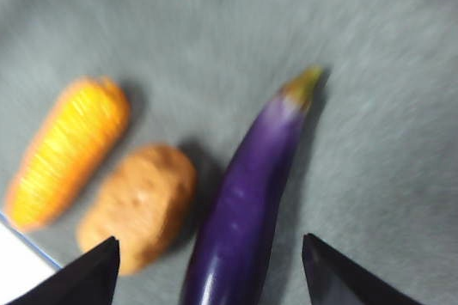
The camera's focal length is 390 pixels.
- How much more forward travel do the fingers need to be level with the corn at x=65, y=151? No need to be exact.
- 0.17 metres
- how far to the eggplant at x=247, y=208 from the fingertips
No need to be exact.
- 0.11 metres
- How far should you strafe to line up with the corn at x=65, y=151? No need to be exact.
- 0.11 metres left
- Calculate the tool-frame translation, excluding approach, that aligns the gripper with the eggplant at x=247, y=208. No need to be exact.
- 0.02 metres right / 0.04 metres down
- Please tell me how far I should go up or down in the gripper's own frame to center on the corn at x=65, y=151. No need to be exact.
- 0.03 metres down
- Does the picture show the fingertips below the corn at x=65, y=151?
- yes
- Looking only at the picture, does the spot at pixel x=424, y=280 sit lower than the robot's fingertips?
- yes
